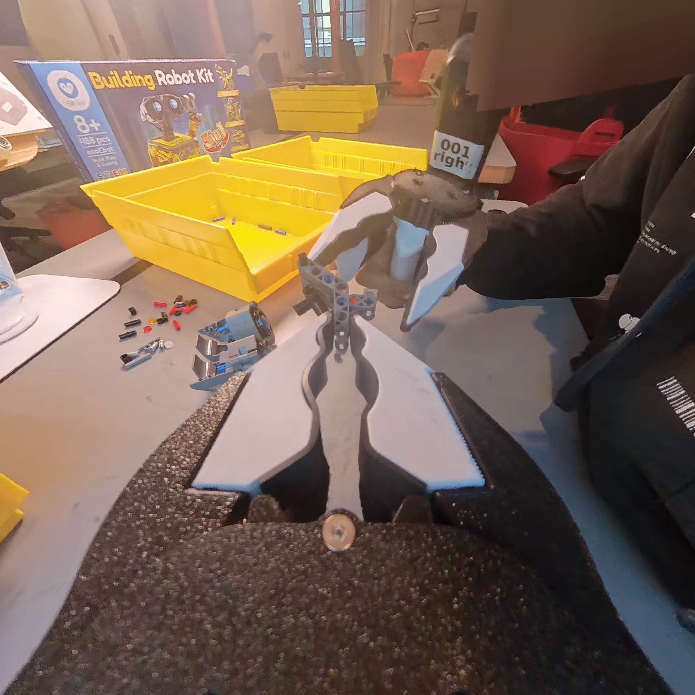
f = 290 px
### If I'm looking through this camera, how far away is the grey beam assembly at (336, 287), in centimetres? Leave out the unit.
14.8

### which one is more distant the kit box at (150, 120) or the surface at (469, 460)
kit box at (150, 120)

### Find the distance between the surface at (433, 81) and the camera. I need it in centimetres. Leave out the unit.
254.0

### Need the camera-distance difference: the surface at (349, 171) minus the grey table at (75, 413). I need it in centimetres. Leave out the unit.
36.3

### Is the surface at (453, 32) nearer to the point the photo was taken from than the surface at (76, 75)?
no

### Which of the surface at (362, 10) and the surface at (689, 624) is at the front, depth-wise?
surface at (689, 624)

